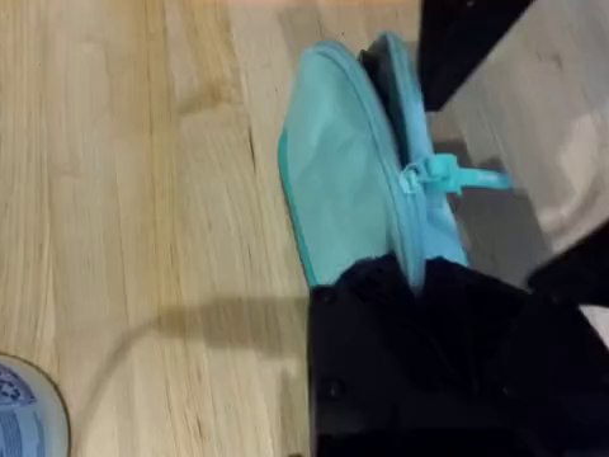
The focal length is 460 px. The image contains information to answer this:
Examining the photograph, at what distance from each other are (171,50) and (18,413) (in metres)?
0.243

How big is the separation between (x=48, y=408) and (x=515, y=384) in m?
0.244

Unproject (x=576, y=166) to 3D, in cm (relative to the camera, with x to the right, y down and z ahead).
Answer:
(17.1, -3.8, 29.1)

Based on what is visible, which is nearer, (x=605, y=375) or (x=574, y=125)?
(x=605, y=375)

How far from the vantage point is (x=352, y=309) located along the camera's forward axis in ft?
0.516

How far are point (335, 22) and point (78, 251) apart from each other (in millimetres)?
232

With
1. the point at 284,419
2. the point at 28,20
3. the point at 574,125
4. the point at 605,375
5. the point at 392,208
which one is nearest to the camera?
the point at 605,375

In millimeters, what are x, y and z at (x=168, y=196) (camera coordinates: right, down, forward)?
(-89, -21, 300)

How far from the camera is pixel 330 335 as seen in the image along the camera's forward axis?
0.474ft

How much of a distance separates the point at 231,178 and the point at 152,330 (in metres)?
0.107

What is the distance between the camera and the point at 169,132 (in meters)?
0.310

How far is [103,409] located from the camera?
270 millimetres

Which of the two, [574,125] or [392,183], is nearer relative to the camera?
[392,183]

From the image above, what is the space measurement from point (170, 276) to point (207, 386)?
0.071 meters

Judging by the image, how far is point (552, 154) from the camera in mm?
294

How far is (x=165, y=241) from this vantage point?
29.3cm

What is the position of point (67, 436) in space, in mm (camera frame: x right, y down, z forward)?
(-137, 120, 264)

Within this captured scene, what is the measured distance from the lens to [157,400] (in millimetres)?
270

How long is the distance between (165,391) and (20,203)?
0.158 metres

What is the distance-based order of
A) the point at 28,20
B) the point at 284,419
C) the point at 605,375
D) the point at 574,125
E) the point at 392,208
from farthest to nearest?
1. the point at 28,20
2. the point at 574,125
3. the point at 284,419
4. the point at 392,208
5. the point at 605,375

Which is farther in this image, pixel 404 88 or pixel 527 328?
pixel 404 88

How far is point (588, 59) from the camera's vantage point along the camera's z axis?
30.8 centimetres

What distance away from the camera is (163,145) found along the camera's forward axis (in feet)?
1.012
